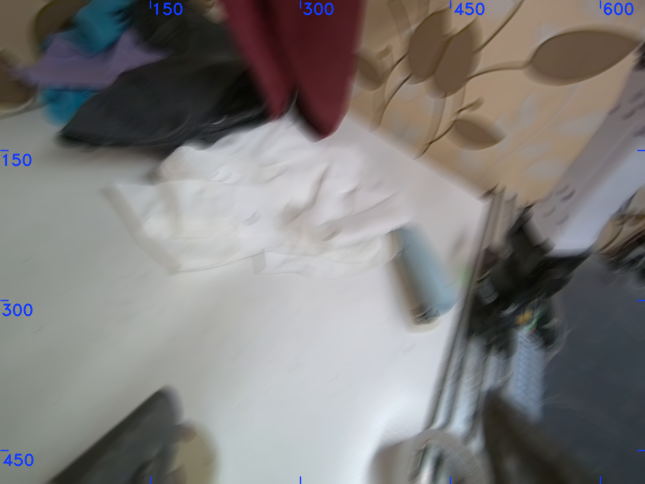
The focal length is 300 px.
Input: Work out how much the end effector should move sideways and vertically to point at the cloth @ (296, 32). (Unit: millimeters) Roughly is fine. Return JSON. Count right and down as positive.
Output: {"right_mm": -38, "down_mm": -126}
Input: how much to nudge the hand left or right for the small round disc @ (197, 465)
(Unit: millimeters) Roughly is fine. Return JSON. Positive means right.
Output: {"right_mm": -80}
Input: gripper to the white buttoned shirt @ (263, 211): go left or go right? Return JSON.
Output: {"estimate": "left"}
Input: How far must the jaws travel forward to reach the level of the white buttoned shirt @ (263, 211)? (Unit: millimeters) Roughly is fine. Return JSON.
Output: {"estimate_mm": 355}
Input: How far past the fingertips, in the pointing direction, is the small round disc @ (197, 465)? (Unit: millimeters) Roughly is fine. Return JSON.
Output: {"estimate_mm": 46}
